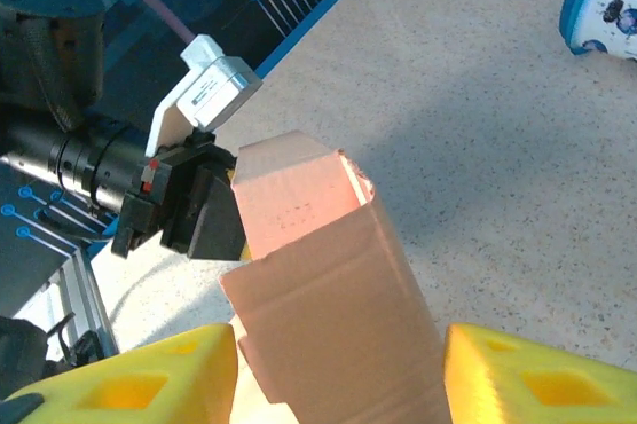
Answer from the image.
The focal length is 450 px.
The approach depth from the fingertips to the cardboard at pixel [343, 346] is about 1 centimeter.
